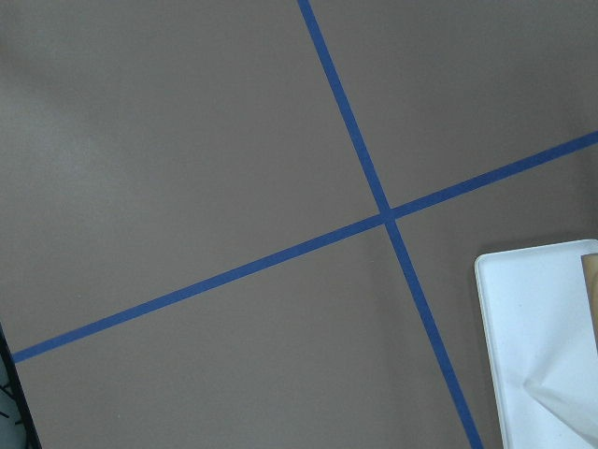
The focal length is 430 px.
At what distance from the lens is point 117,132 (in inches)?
16.98

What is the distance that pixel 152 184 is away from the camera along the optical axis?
16.72 inches

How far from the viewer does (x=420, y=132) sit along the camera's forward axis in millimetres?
396

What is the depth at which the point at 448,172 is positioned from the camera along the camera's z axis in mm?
391

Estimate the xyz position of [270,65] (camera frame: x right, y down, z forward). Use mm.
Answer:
(-28, -155, 415)

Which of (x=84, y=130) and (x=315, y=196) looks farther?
(x=84, y=130)

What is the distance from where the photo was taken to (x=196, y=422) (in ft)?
1.348

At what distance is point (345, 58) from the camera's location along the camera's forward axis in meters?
0.406

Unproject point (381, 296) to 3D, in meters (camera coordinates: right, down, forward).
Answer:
(0.075, 0.063, 0.394)

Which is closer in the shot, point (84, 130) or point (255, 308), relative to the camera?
point (255, 308)

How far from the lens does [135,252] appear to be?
16.70 inches

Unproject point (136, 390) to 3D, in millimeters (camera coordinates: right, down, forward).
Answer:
(-157, 158, 419)

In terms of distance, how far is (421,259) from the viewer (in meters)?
0.391

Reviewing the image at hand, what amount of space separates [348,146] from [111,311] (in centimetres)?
27.9

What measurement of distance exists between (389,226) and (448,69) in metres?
0.152

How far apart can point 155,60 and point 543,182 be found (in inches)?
15.00

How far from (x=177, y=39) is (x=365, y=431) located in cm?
41.2

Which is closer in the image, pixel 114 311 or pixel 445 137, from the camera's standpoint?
pixel 445 137

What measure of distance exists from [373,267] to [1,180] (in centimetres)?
38.6

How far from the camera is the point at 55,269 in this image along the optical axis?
1.422 feet

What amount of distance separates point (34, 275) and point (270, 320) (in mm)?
245
